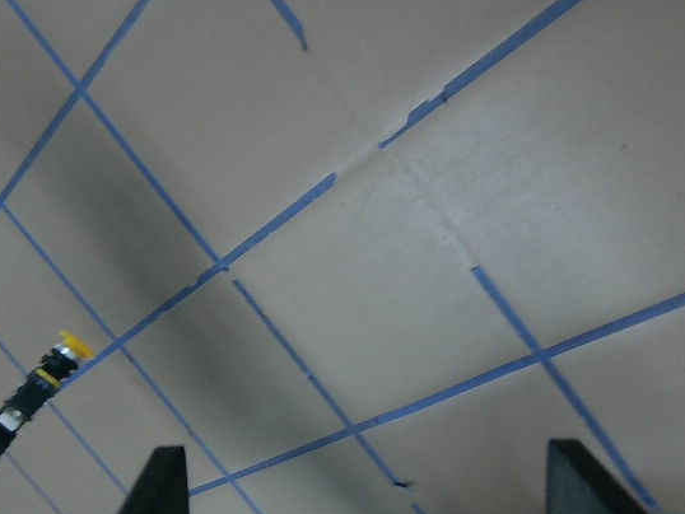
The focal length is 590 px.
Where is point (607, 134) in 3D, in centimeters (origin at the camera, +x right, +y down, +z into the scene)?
(19.6, -9.1, 44.3)

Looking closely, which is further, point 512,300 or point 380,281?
point 380,281

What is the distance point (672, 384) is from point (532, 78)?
0.285m

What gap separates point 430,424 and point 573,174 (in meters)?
0.306

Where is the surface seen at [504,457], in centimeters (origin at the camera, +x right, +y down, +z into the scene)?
(16.5, 20.5, 61.5)

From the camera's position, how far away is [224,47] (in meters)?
0.528

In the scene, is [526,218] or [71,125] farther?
[71,125]

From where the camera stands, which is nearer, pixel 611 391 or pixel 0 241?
pixel 611 391

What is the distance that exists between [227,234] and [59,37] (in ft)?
0.866

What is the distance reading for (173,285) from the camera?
2.266 ft

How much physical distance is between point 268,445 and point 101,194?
372 mm

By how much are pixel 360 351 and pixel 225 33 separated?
0.340 meters

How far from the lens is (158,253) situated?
677 millimetres

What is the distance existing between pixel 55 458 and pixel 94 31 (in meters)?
0.748

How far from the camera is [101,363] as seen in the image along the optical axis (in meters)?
0.817

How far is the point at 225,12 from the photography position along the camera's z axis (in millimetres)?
511

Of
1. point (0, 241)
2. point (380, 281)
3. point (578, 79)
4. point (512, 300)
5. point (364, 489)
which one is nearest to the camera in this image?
point (578, 79)

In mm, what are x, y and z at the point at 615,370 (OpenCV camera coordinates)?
(237, 99, 525)

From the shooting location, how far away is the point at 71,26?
57.7 cm

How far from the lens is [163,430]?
32.63 inches

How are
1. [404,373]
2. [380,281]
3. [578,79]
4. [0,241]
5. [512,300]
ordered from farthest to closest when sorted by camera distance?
[0,241] > [404,373] > [380,281] > [512,300] > [578,79]

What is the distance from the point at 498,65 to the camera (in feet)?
1.476

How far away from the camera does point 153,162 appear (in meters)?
0.619
